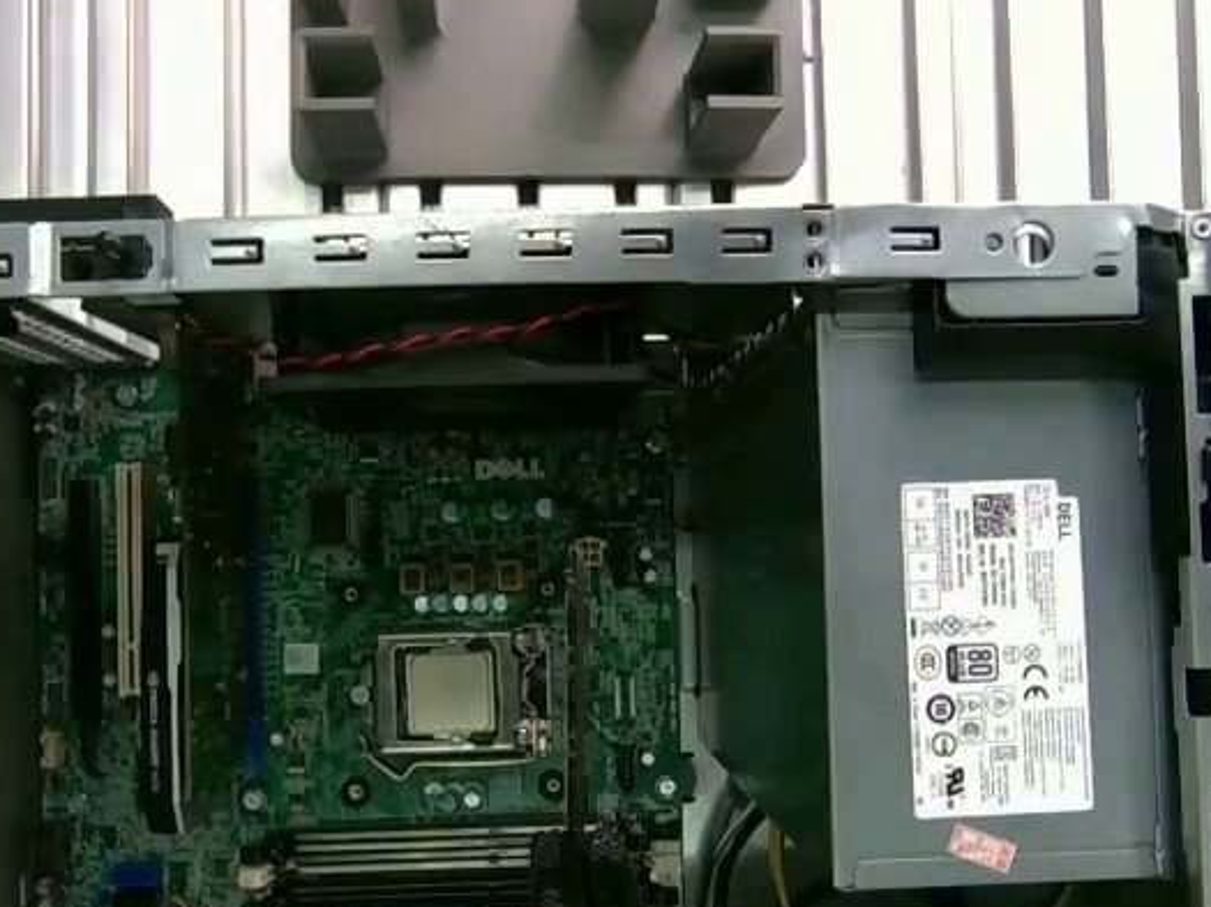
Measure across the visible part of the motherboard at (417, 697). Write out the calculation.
Real size ~ 24.4 cm
Edge pixels: (42, 694), (678, 700)
Apparent size = sqrt((678 - 42)**2 + (700 - 694)**2) = 636 px
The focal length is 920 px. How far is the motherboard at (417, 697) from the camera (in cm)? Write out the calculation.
Distance = focal length * real size / apparent size = 920 * 24.4 / 636 = 35.3 cm
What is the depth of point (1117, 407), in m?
0.215
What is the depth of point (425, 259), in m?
0.197
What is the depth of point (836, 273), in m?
0.201
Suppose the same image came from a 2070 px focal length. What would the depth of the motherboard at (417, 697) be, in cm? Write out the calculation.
Distance = focal length * real size / apparent size = 2070 * 24.4 / 636 = 79.4 cm
